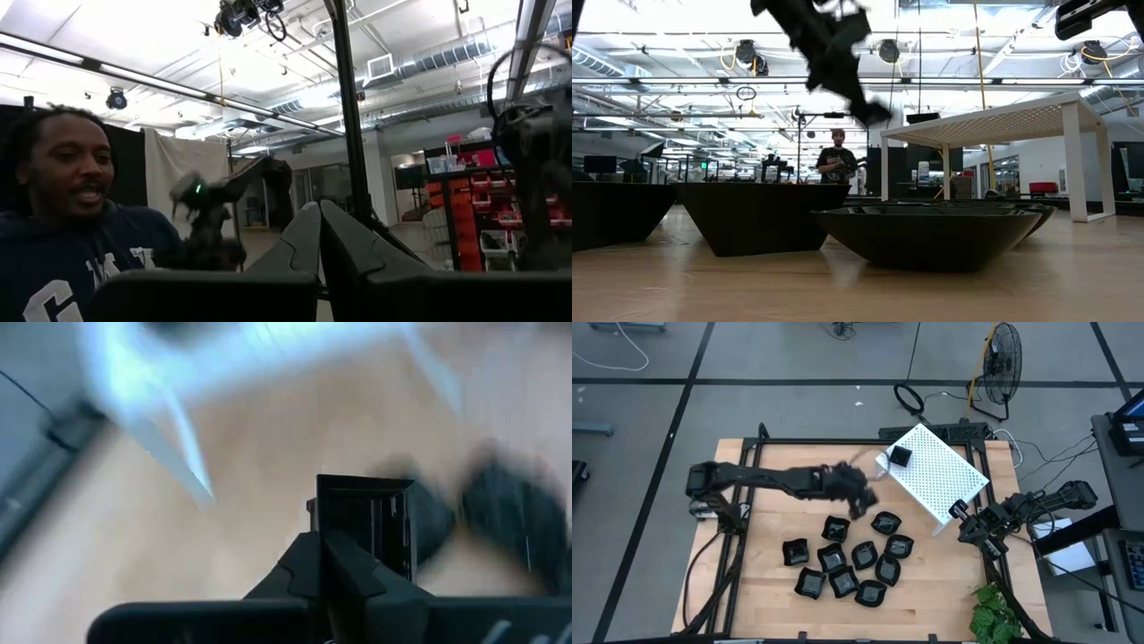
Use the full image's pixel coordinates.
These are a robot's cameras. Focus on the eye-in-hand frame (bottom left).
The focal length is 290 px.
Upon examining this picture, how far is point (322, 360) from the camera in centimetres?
36.9

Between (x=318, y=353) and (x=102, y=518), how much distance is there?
0.317m

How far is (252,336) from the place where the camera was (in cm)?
39.5

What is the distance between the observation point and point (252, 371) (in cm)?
36.8

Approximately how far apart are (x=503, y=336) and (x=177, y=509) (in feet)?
1.474

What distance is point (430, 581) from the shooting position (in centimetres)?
25.0

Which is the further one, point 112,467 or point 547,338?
point 547,338

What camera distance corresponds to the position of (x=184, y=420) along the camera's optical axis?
34.3 centimetres

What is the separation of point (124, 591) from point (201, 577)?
0.072 meters

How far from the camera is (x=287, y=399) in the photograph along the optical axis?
34.6 centimetres

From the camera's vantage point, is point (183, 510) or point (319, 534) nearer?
point (319, 534)

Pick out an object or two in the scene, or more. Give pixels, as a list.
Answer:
- square black plate [366, 527]

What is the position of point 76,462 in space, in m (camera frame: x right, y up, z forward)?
(-0.233, 0.025, 0.315)

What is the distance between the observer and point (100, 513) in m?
0.299

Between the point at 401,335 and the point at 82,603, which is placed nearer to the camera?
the point at 82,603

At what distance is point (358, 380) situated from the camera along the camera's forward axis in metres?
0.351

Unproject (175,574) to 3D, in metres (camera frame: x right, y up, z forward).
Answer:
(-0.106, -0.082, 0.268)

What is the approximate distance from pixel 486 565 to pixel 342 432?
18.5 cm
